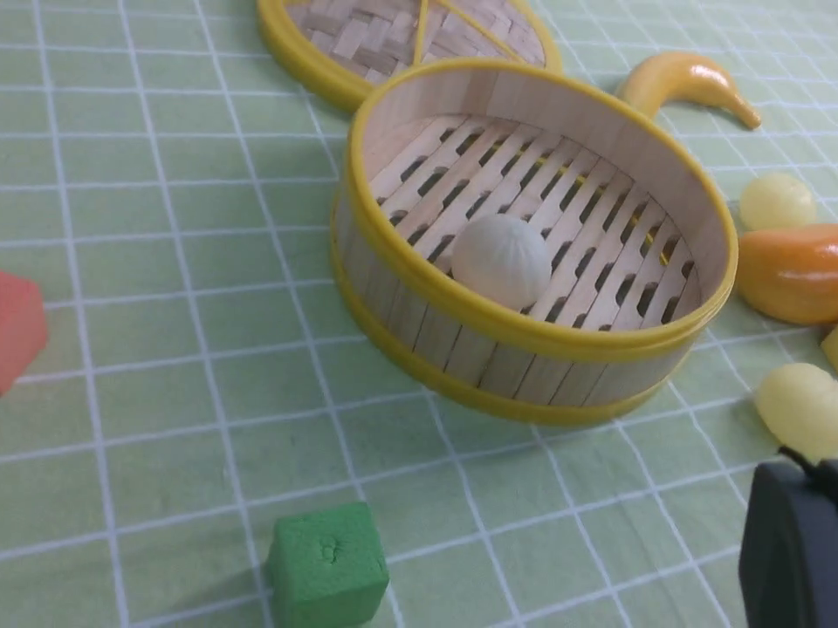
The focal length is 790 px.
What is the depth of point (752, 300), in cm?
49.2
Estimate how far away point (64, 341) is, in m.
0.343
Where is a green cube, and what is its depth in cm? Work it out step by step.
Location: (327, 568)
Edge pixels: (272, 581), (383, 557)
Apparent span = √((383 - 272)² + (581 - 557)²) = 114 px
Real span ≈ 4.1 cm
Depth = focal length · real span / apparent span = 790 · 4.1 / 114 = 28.4 cm
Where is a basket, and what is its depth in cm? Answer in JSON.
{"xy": [486, 136], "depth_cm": 49.5}
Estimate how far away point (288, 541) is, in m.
0.282
